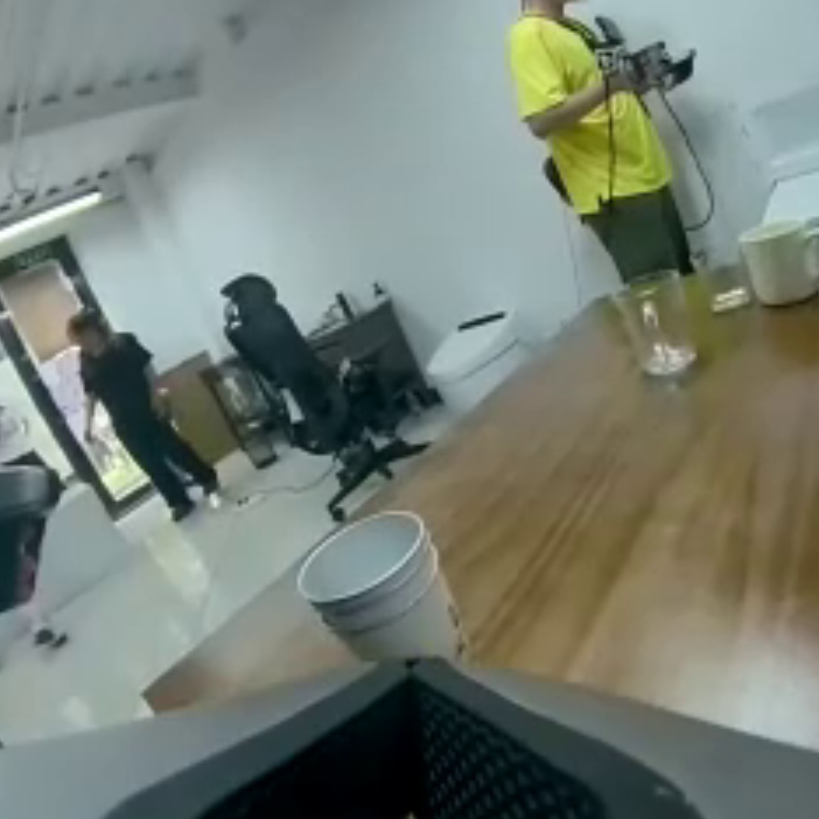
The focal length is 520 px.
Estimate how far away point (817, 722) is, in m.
0.171
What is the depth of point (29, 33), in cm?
203.0
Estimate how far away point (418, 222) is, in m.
2.857
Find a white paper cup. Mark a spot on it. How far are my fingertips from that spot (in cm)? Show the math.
Where the fingertips would meet: at (380, 645), depth: about 10.7 cm
White paper cup: at (379, 582), depth: about 23.7 cm
Ahead = object depth - fingertip depth = 23.7 - 10.7 = 13.0 cm
Right of the fingertips: about -0.8 cm
Down from the fingertips: about 3.3 cm
Distance = sqrt(ahead^2 + right^2 + down^2) = sqrt(13.0^2 + (-0.8)^2 + 3.3^2) = 13.4 cm
